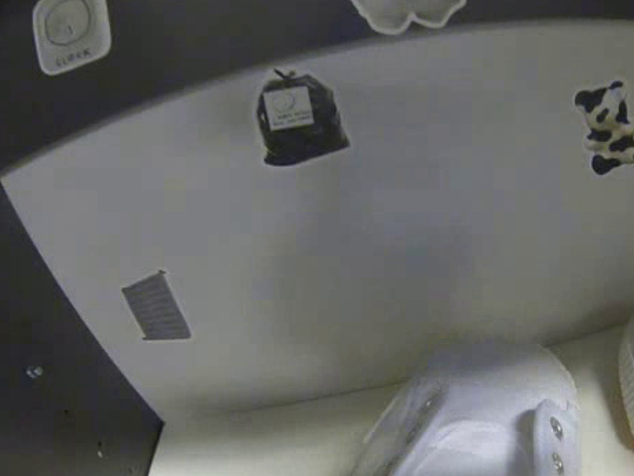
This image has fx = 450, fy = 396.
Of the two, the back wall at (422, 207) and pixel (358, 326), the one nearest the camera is the back wall at (422, 207).
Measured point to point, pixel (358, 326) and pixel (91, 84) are 0.19 m apart.
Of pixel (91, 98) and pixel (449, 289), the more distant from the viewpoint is pixel (449, 289).
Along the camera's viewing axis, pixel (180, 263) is 0.21 m out.
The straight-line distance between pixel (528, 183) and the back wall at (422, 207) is 0.05 m.
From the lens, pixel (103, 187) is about 0.19 m away.
